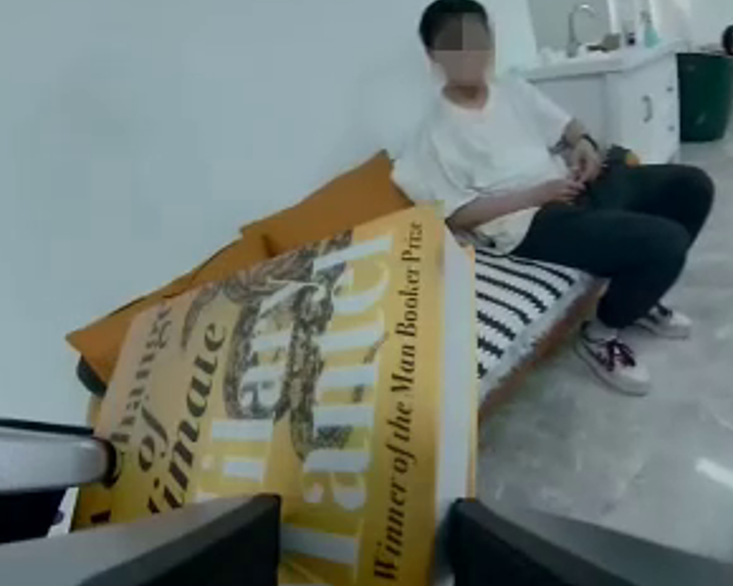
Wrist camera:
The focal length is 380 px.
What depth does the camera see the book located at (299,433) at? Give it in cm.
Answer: 11 cm
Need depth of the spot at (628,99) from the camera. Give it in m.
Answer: 1.29 m
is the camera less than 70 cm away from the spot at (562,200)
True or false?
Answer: false
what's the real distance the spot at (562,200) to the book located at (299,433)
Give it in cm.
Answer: 102 cm
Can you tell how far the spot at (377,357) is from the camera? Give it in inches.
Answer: 4 in
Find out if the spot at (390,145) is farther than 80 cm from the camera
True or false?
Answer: true
